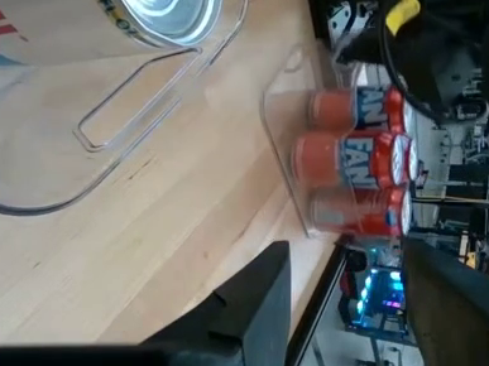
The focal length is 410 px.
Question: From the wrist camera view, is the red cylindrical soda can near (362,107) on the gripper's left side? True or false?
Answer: False.

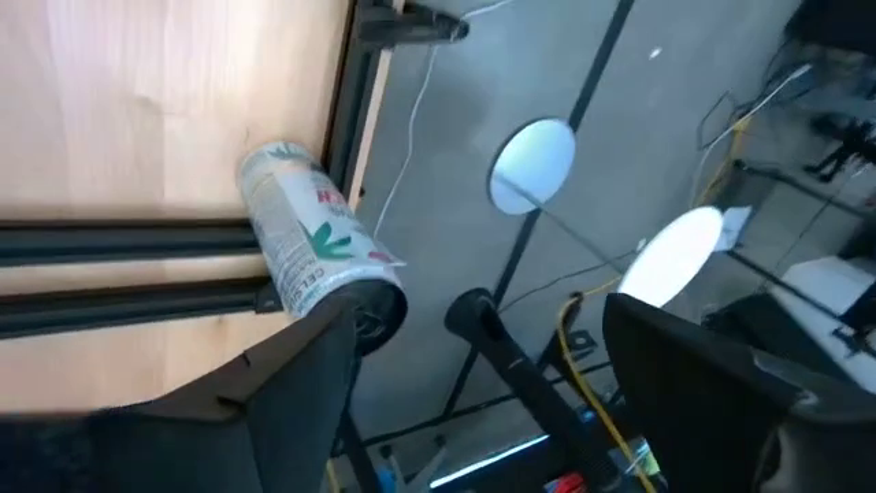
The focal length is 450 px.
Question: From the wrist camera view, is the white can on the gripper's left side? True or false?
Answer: True.

